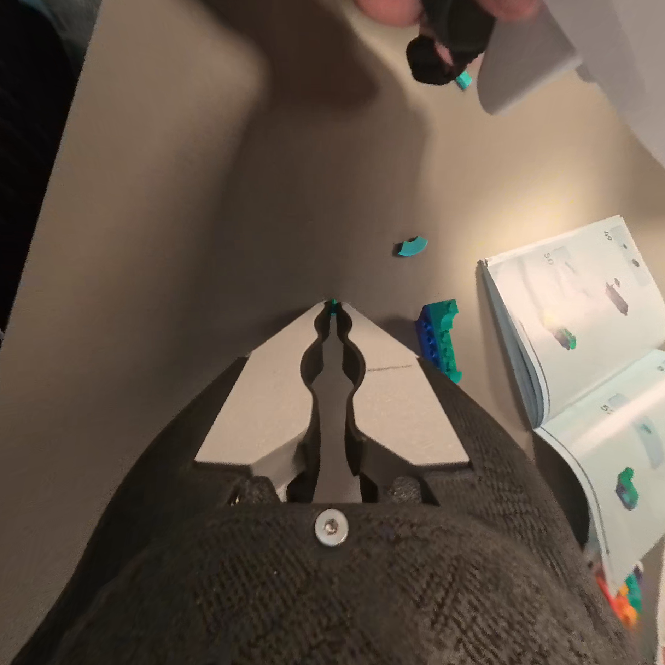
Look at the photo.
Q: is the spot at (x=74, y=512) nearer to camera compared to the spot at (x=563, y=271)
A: yes
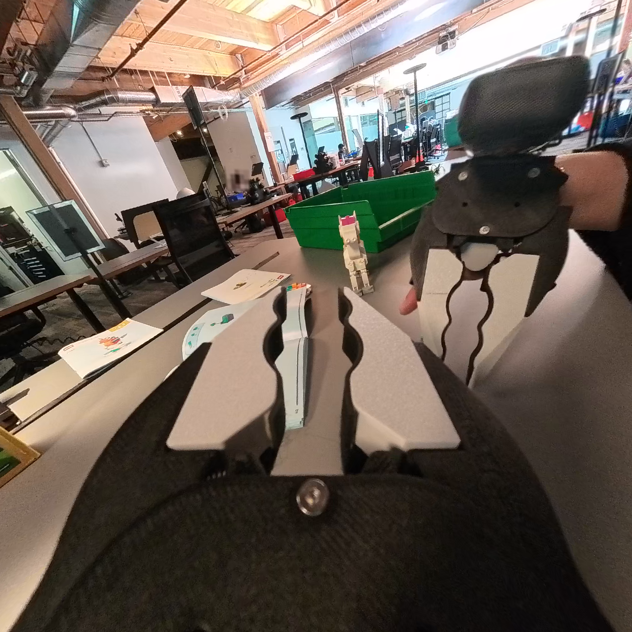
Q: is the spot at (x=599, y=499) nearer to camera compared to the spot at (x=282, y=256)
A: yes
